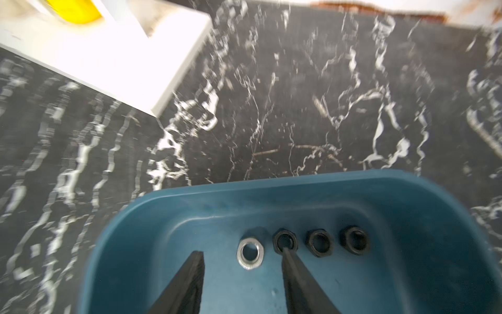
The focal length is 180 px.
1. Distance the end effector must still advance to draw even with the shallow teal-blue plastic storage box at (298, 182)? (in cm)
~3.8 centimeters
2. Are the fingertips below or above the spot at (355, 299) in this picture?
above
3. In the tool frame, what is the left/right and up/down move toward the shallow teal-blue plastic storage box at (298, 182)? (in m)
right 0.036 meters, up 0.021 meters
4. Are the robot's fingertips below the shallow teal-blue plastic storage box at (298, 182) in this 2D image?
yes
